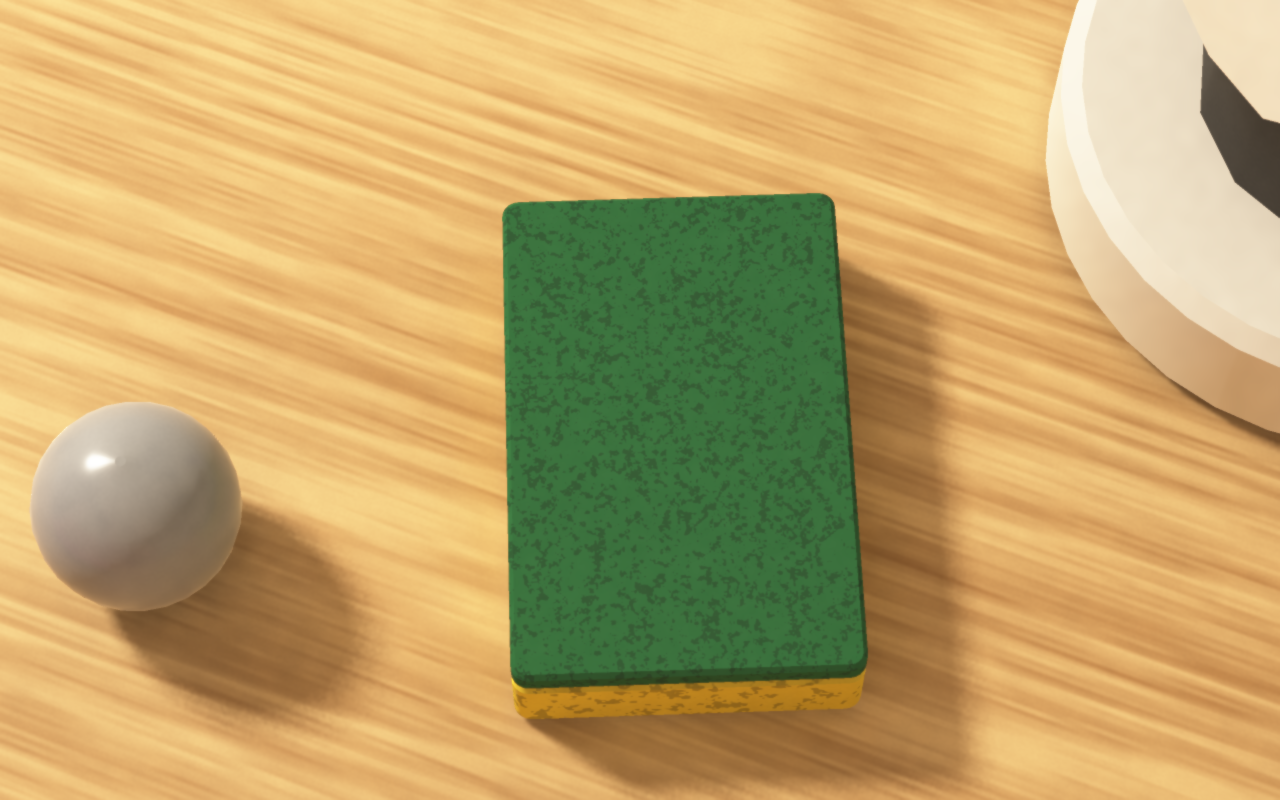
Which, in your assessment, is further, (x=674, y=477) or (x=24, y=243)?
(x=24, y=243)

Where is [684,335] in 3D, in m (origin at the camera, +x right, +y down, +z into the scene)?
(0.009, -0.013, 0.630)

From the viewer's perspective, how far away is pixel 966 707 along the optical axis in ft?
2.032

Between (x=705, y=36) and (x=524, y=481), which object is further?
(x=705, y=36)

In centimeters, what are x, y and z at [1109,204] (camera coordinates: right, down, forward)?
(9.9, -4.1, 63.3)

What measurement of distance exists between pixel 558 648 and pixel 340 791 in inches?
2.17

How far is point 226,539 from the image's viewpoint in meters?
0.609

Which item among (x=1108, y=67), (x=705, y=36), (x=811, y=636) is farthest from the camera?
(x=705, y=36)

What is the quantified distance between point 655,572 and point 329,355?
0.097 meters

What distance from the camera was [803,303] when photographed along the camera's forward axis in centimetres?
63.3

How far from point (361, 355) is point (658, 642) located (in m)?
0.103

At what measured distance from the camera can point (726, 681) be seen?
601 millimetres

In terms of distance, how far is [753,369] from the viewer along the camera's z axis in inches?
24.66

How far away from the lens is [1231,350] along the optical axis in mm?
623

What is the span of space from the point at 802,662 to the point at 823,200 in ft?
0.348

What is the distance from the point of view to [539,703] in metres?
0.608

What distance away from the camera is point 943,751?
24.21 inches

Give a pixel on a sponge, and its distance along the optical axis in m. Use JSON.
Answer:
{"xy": [679, 458], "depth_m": 0.617}
